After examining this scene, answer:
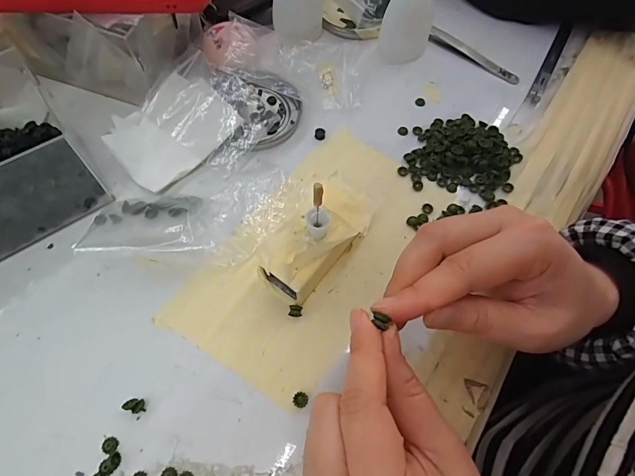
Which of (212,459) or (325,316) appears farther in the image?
(325,316)

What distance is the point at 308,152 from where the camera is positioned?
30.6 centimetres

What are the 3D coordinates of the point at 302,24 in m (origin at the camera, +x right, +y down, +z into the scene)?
(-0.013, -0.193, 0.349)

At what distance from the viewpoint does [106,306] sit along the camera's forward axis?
24.9 cm

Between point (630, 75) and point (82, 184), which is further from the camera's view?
point (630, 75)

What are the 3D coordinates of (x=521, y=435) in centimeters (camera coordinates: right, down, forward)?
(16.1, 15.7, 30.6)

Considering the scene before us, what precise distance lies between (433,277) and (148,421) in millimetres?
177

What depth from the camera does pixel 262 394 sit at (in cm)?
22.8

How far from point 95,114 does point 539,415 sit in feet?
1.430

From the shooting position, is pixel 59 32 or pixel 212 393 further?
pixel 59 32

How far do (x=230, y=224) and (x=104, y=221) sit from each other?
0.089 meters

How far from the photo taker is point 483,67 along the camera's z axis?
351 mm

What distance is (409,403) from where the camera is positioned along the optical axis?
0.164 m

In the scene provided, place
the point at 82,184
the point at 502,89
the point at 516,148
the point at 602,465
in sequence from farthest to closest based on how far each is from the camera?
1. the point at 502,89
2. the point at 516,148
3. the point at 82,184
4. the point at 602,465

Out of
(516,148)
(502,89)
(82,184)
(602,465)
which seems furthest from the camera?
(502,89)

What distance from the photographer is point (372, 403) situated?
147 millimetres

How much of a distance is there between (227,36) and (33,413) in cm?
30.3

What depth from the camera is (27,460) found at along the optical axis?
20.8 cm

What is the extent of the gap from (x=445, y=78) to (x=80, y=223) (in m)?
0.320

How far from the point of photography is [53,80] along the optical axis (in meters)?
0.329

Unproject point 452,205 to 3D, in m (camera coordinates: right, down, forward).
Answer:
(0.100, -0.024, 0.287)

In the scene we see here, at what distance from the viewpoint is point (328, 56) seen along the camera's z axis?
1.154 ft

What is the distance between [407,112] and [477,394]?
224 millimetres
